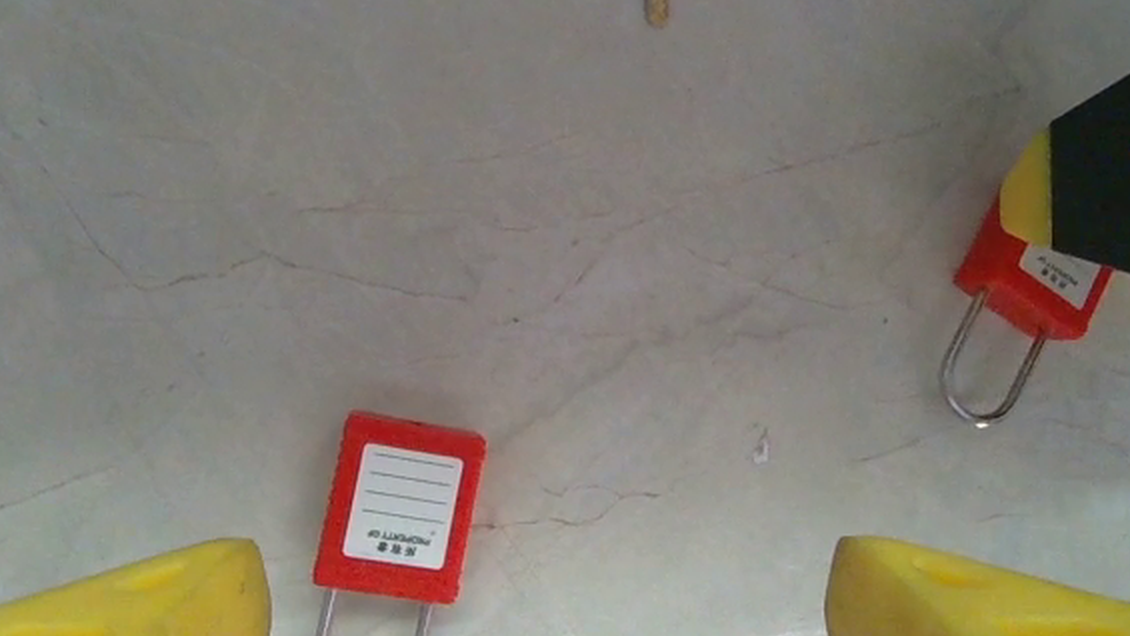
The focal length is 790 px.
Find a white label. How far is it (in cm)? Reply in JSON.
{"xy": [407, 489], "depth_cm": 20.9}
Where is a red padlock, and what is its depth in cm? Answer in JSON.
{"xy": [1047, 291], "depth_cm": 24.8}
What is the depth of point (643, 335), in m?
0.245
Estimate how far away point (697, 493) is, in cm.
24.4
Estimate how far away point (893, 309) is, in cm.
26.2
